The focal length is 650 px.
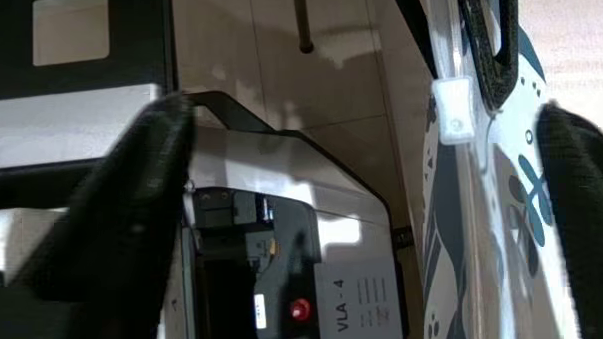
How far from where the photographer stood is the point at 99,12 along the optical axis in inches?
20.01

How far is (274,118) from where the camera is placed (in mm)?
1189

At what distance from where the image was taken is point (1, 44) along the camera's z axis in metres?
0.506

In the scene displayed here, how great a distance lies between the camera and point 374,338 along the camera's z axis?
81.5 cm

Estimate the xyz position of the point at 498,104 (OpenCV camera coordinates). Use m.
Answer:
(0.048, -0.016, 0.154)

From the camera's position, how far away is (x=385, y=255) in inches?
32.81

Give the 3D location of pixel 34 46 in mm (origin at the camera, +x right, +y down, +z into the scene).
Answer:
(-214, -99, 505)

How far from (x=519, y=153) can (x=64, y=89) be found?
402mm

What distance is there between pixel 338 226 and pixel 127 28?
0.435 meters

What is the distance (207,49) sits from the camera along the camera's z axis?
1239 mm

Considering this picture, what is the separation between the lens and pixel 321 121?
1172 mm

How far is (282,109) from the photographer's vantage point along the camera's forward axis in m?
1.190

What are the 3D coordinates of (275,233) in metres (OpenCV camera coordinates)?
(-0.037, 0.083, 0.867)

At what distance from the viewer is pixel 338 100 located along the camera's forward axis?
1.173 metres
